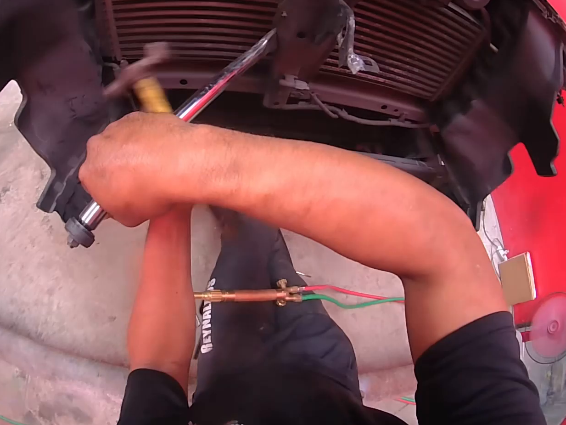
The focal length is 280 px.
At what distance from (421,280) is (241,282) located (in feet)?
1.646

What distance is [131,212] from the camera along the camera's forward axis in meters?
0.197

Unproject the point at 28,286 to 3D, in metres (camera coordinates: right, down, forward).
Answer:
(-1.001, 0.309, 0.739)

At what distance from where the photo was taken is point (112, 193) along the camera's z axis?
185mm

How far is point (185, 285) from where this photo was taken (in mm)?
334

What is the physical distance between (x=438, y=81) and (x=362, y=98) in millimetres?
165

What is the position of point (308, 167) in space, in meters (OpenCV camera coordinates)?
(0.017, -0.029, 0.183)

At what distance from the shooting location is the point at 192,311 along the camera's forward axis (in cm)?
34.2

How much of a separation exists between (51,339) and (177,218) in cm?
96.5

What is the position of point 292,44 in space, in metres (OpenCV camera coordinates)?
(0.016, -0.221, 0.323)

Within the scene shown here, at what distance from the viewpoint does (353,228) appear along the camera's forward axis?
189 mm

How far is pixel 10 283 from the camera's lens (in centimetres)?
71.8

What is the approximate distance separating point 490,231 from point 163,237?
1776 mm

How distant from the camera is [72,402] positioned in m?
0.616

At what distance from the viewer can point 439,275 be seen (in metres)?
0.183

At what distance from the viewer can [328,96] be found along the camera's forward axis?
19.84 inches

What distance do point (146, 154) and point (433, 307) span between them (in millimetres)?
237
